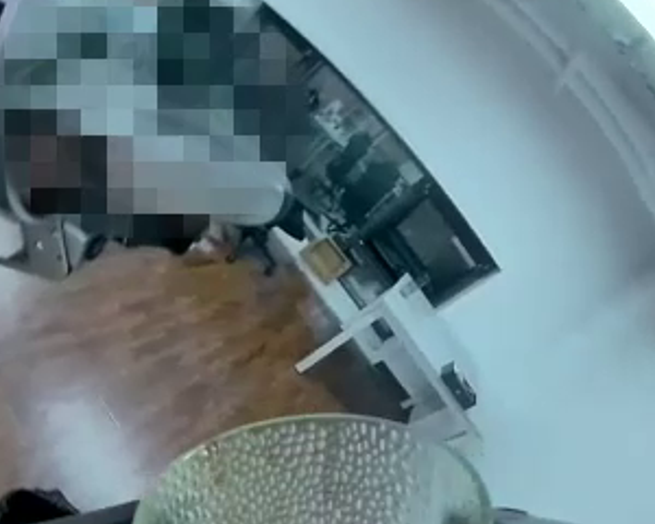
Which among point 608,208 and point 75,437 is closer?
point 75,437

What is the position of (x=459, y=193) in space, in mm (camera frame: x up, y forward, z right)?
(443, 2025, 807)

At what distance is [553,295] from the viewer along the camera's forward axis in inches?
70.71

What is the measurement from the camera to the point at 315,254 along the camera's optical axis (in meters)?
2.59

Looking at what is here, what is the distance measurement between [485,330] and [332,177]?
1.60 meters

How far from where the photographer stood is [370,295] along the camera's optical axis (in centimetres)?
271.6

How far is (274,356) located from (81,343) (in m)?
0.90

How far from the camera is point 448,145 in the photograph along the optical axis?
6.663 feet

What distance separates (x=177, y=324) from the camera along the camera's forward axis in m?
1.33

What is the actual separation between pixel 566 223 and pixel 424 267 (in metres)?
1.04

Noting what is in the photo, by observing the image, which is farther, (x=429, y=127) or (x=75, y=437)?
(x=429, y=127)

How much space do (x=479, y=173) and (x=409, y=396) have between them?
1.55 m

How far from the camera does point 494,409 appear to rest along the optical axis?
1714 millimetres

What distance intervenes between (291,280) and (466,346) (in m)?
1.25

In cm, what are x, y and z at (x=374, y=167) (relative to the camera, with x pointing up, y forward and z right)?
(72.2, 254.1, 35.1)

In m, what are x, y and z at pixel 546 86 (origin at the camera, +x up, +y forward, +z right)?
(1.101, 1.755, 1.278)

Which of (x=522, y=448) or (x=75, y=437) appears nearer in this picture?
(x=75, y=437)

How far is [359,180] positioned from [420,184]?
18.85 inches

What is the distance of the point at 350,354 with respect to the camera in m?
2.18

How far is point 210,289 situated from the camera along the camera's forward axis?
1642mm

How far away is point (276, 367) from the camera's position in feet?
5.16

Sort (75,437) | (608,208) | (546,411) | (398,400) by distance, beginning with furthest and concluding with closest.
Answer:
(398,400), (608,208), (546,411), (75,437)

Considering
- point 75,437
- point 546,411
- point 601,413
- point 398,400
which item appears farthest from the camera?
point 398,400
